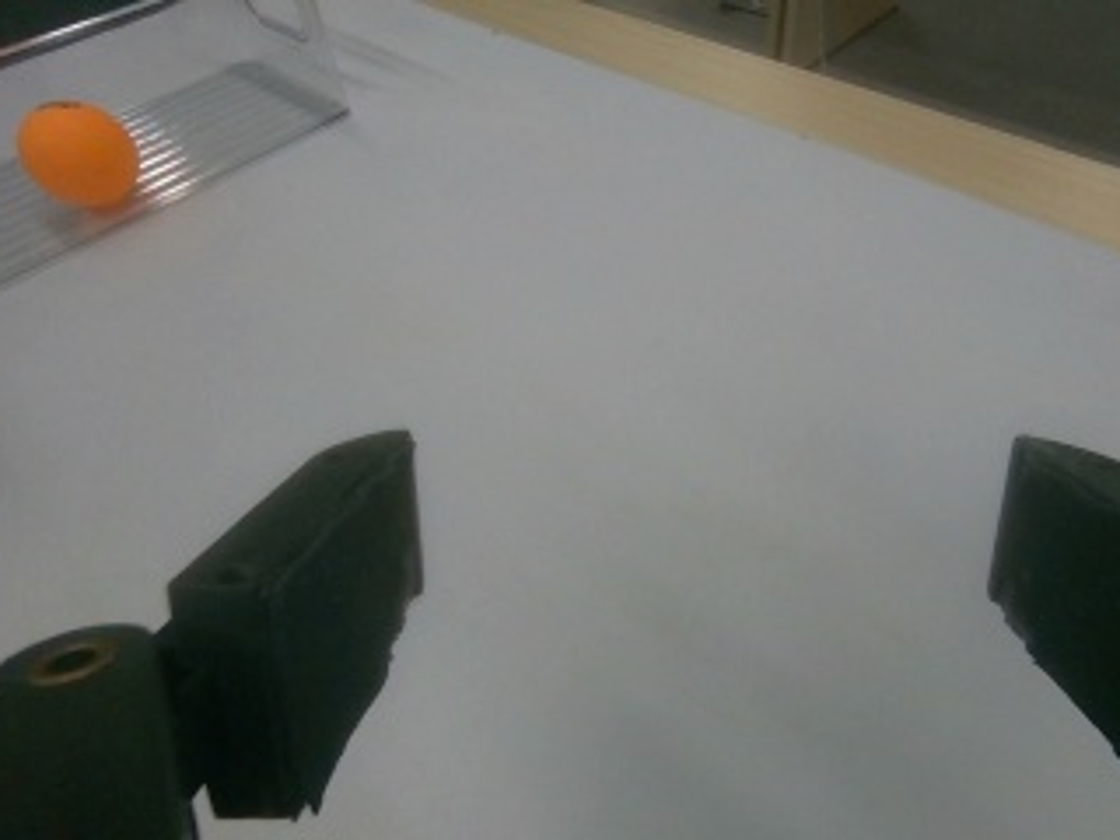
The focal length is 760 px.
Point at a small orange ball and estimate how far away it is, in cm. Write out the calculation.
Position in the image: (78, 148)
Edge pixels: (78, 103), (78, 204)
Size in the image = 204 - 103 = 101 px
Real size ≈ 3.9 cm
Distance from the camera = focal length × real size / size in the image = 760 × 3.9 / 101 = 29.3 cm
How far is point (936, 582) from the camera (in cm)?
20.1
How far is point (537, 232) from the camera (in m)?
0.305
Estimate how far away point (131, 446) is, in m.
0.238
